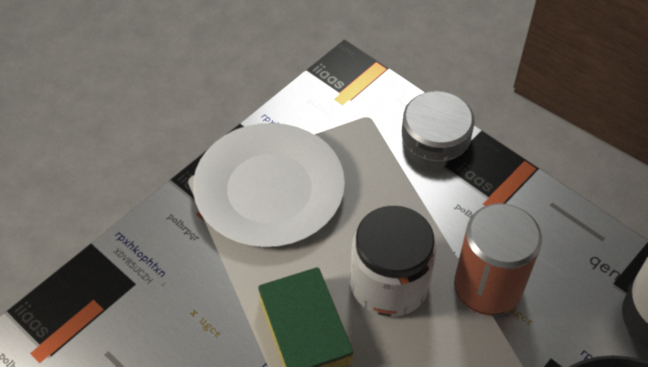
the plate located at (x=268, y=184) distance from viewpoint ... 1048mm
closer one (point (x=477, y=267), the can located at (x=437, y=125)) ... Point (x=477, y=267)
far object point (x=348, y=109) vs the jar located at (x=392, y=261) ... Point (x=348, y=109)
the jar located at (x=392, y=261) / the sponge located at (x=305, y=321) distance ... 113mm
